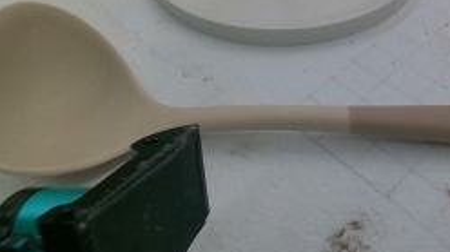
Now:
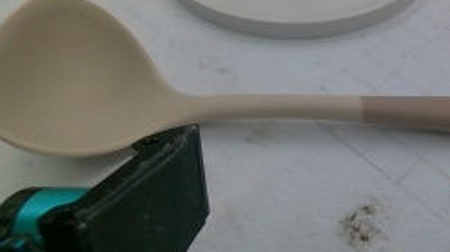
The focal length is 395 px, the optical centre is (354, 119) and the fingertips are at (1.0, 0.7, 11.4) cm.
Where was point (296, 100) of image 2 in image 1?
[282, 111]
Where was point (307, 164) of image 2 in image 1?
[293, 178]
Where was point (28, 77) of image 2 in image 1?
out of view
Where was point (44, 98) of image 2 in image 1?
[15, 113]
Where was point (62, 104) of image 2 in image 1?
[35, 118]
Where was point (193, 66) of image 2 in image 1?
[175, 75]
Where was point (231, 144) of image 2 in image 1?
[214, 157]
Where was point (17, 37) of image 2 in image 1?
out of view
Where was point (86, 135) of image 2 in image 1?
[60, 151]
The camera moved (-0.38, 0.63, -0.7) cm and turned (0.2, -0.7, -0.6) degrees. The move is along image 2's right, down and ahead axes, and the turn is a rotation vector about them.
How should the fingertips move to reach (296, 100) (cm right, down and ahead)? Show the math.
In image 1: (282, 111)
Lens distortion: small
Corrected for the turn = (282, 111) rotated by (-0.2, 0.7, 0.6) degrees = (287, 112)
Disparity in y = 112 - 100 = 12 px
Pixels from centre = 112 - 119 = -7 px
Depth = (focal length * move down - pixels from centre * move ahead) / disparity = (395 * 0.63 - (-7) * (-0.7)) / 12 = (248.85 - 4.9) / 12 = 243.95 / 12 = 20.3 cm
Right of the camera = (x - centre x) * depth / focal length = (296 - 354) * 20.3 / 395 = -3.0 cm
Down from the camera = (y - centre y) * depth / focal length = (100 - 119) * 20.3 / 395 = -1.0 cm
From the fingertips = (right, down, depth) - fingertips = (-3.0, -1.0, 20.3) - (1.0, 0.7, 11.4) = (-4.0, -1.7, 8.9) cm
Would the fingertips close on that exact spot? no
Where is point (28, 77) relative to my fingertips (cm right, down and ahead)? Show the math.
In image 1: out of view, so can't triangulate
Estimated depth ≈ 18.4 cm
Right of the camera ≈ -15.4 cm
Down from the camera ≈ -2.0 cm
From the fingertips = (right, down, depth) - fingertips = (-15.4, -2.0, 18.4) - (1.0, 0.7, 11.4) = (-16.4, -2.7, 7.0) cm
Would the fingertips close on that exact spot? no
